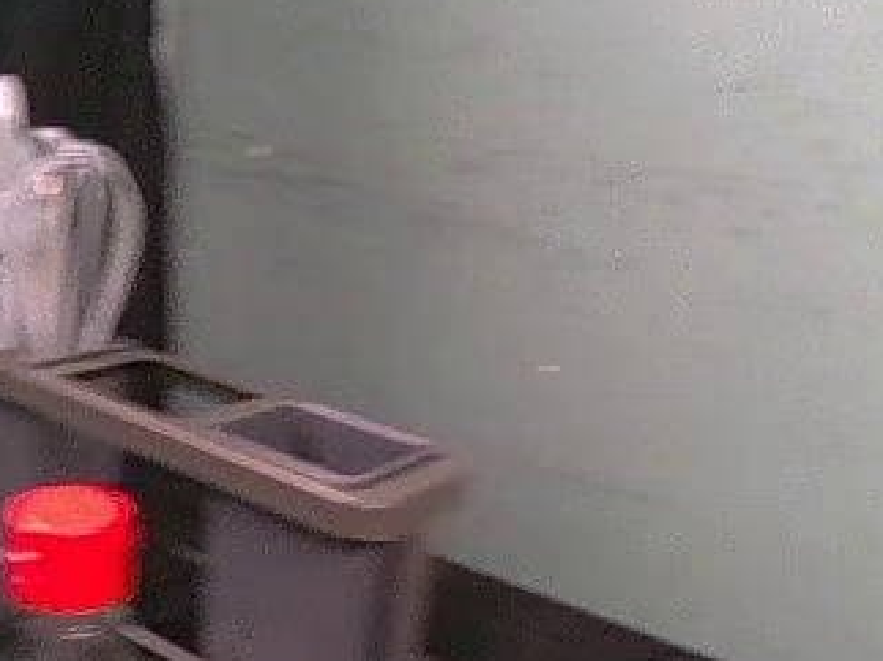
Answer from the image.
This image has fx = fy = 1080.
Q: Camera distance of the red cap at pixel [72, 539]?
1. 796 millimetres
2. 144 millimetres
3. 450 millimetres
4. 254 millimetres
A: 4
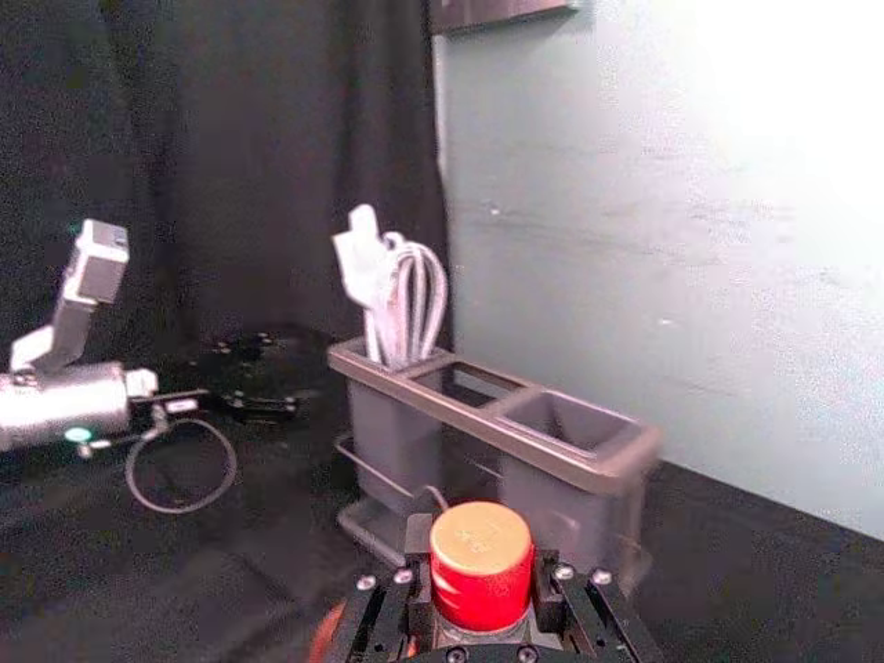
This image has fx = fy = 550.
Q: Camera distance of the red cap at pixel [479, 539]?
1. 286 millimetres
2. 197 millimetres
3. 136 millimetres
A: 3
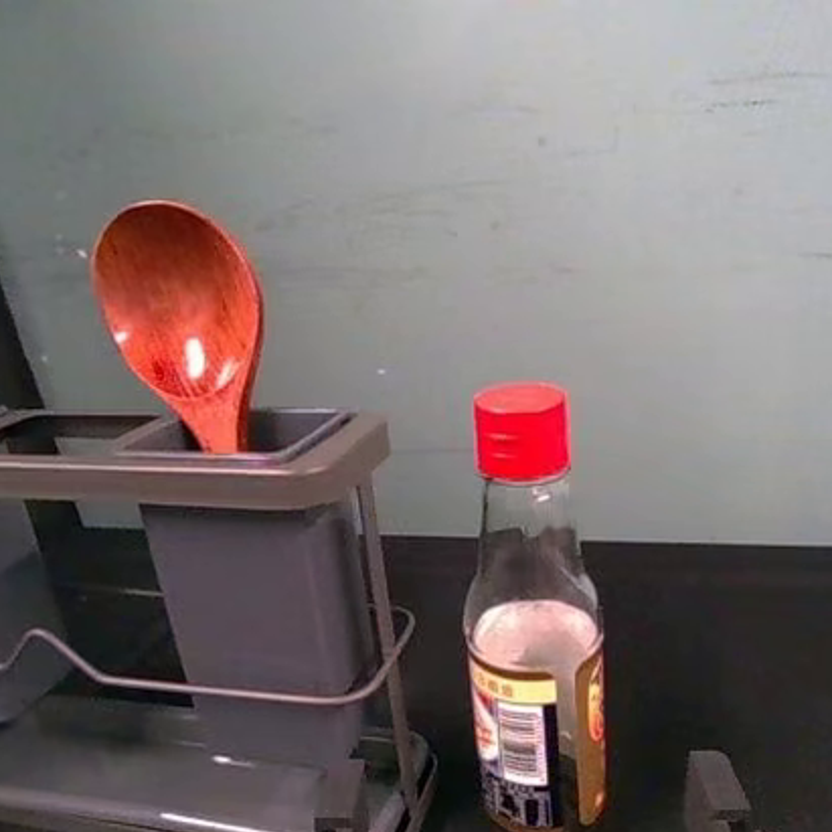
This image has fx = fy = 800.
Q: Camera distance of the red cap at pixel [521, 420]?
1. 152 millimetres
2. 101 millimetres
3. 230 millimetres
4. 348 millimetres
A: 3
